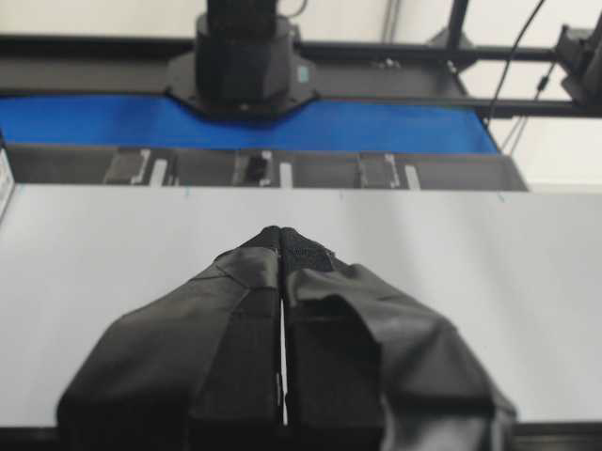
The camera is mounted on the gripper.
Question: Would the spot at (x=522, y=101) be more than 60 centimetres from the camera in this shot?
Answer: Yes.

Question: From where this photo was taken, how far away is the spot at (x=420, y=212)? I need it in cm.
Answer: 36.5 centimetres.

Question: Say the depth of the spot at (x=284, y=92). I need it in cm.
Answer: 74.8 centimetres.

